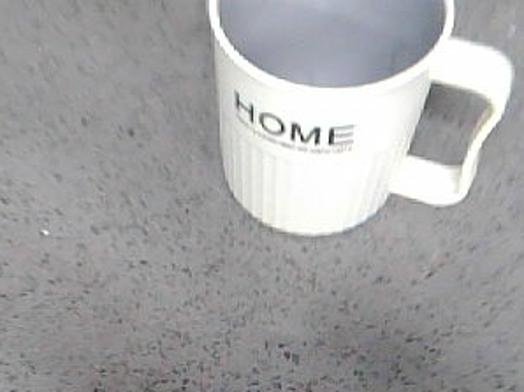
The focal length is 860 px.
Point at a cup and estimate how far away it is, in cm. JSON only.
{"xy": [329, 9], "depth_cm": 36.2}
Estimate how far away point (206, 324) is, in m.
0.351
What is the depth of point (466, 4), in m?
0.429
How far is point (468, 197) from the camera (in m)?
0.374
